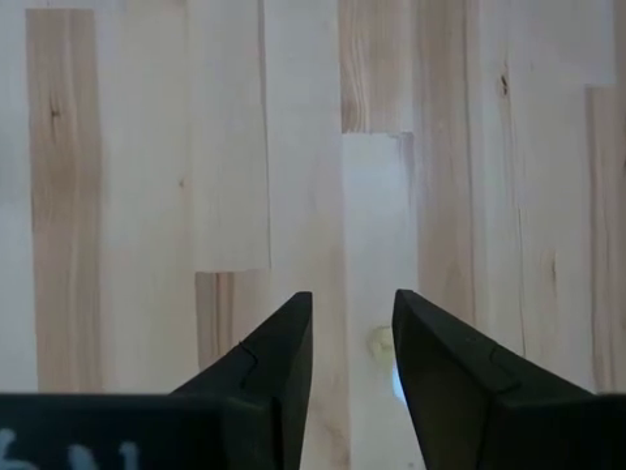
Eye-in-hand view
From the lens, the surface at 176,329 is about 242 millimeters away.
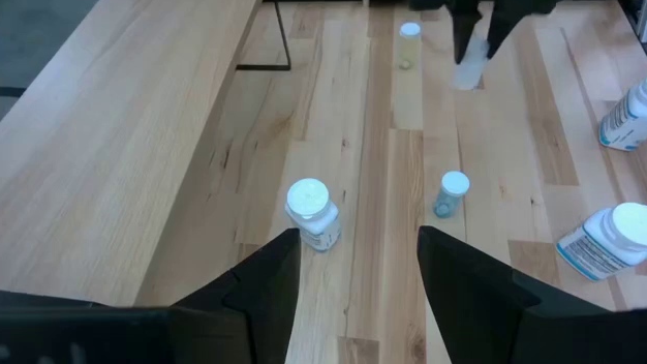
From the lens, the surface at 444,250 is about 86 millimeters away.
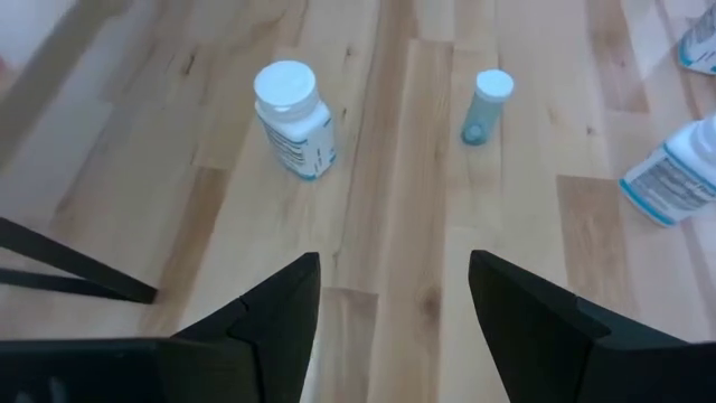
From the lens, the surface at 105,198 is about 288 millimeters away.
